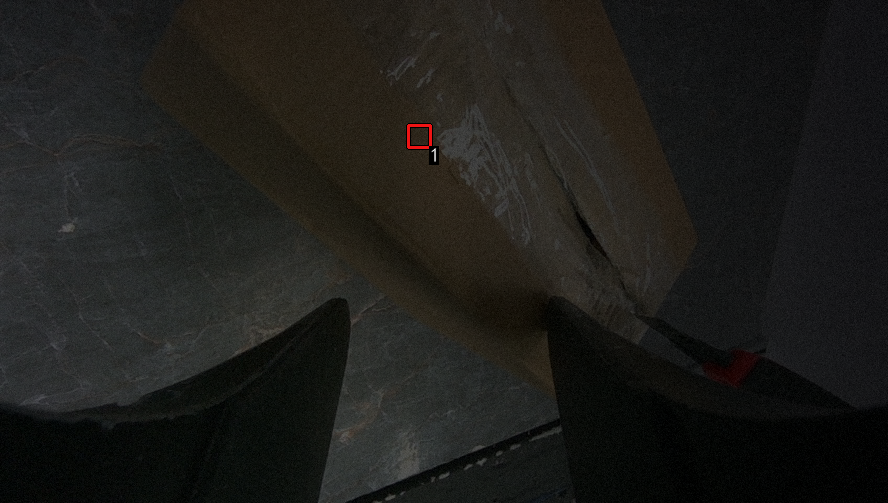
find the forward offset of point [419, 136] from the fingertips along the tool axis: 0.8 centimetres.
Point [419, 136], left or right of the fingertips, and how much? 0.5 centimetres to the left.
